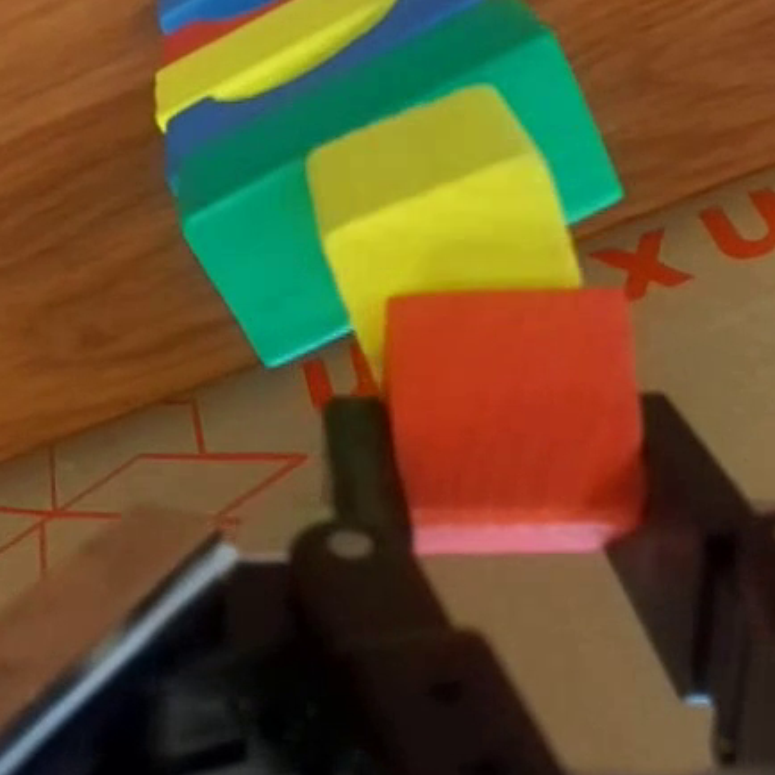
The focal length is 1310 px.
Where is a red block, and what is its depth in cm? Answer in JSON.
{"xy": [511, 359], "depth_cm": 16.2}
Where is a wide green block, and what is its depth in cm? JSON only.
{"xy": [241, 184], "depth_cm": 19.9}
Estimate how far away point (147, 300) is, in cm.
36.8
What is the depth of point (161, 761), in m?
0.12
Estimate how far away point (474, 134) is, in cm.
17.5
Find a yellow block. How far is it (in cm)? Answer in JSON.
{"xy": [431, 184], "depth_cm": 16.8}
